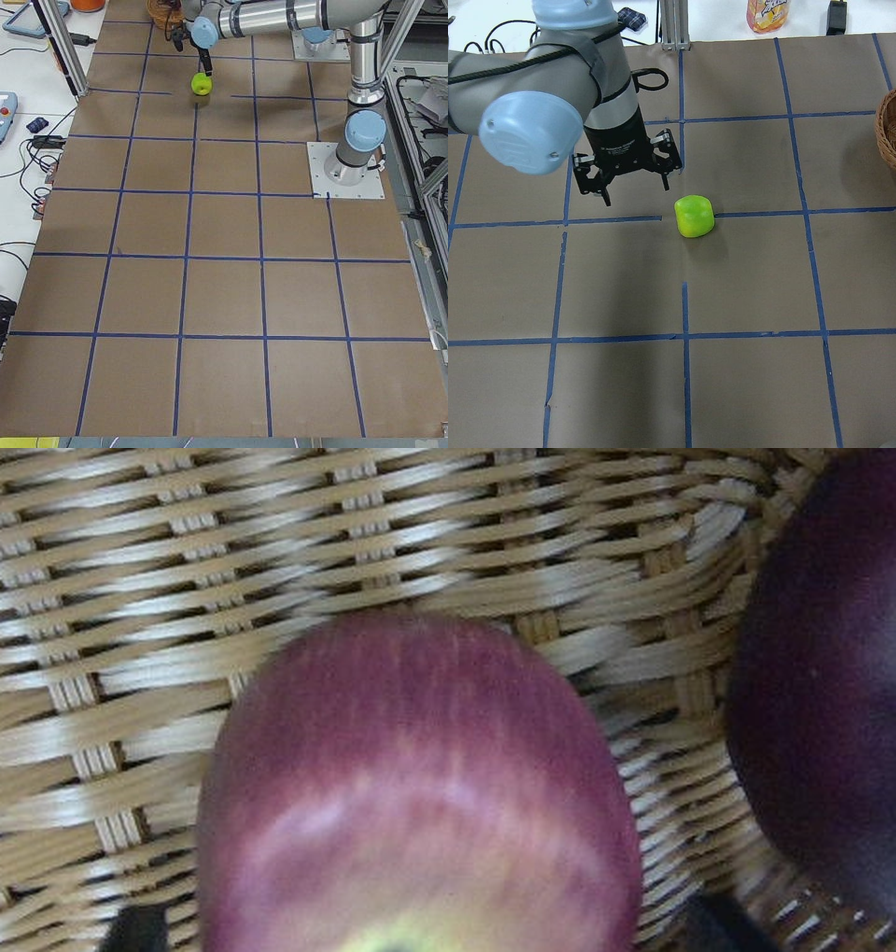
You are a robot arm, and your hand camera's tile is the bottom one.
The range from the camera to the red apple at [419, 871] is 125mm.
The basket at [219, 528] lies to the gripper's left.
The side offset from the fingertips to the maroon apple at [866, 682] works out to 66mm to the right.
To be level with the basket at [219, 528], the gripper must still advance 16mm.
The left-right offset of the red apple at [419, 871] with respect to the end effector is 3mm to the left.
